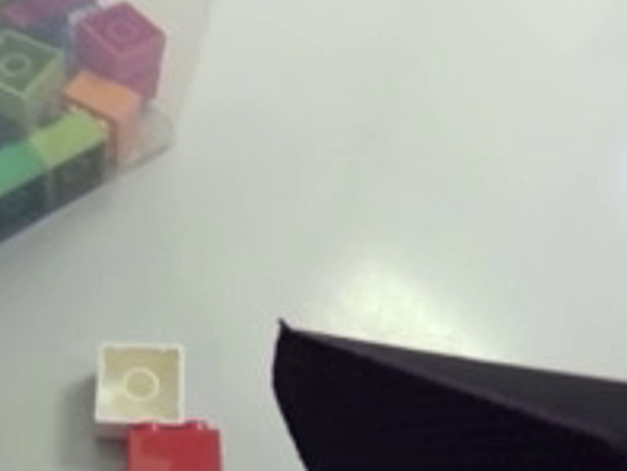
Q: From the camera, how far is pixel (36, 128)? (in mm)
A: approx. 252 millimeters
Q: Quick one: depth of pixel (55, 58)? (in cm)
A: approx. 23.1 centimeters
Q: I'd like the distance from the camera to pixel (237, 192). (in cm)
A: approx. 34.2 centimeters
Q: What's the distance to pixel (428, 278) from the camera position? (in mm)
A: approx. 340 millimeters
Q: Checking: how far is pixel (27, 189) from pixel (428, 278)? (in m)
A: approx. 0.186 meters
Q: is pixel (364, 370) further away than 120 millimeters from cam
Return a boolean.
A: false
